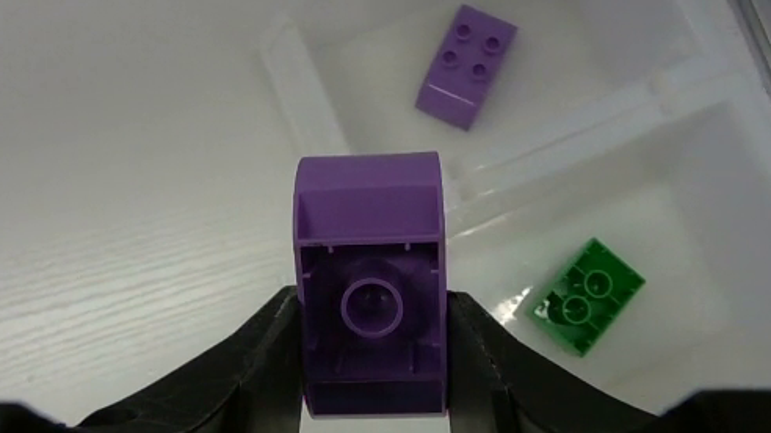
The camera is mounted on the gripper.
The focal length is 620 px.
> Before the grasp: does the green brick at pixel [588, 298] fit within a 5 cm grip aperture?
yep
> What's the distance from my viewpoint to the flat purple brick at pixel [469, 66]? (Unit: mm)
I'd say 313 mm.
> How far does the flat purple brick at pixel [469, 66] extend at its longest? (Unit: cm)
About 6.0 cm.
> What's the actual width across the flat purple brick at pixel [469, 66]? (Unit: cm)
I'd put it at 3.2 cm.
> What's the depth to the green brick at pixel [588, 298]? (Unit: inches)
11.4 in or so.
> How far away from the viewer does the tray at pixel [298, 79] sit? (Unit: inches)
Looks like 11.6 in.
